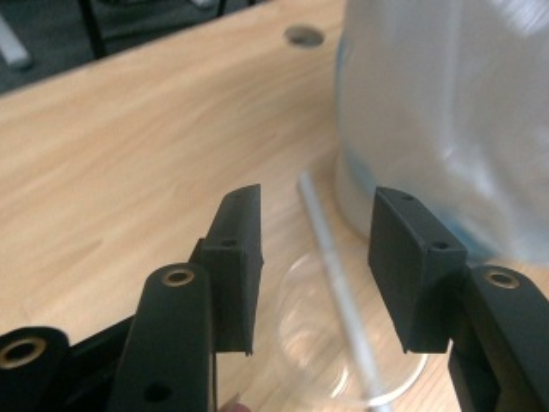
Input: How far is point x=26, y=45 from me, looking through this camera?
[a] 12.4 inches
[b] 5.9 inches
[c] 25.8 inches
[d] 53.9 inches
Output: d
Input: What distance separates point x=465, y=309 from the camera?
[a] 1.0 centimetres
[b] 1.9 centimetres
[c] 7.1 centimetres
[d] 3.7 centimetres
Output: c
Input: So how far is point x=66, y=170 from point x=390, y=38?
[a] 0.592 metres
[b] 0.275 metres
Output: b
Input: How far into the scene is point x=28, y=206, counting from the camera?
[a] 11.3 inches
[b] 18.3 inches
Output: a
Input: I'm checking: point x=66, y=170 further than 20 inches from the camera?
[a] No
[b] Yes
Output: a
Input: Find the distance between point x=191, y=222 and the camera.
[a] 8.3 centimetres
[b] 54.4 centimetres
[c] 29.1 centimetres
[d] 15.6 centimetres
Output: c
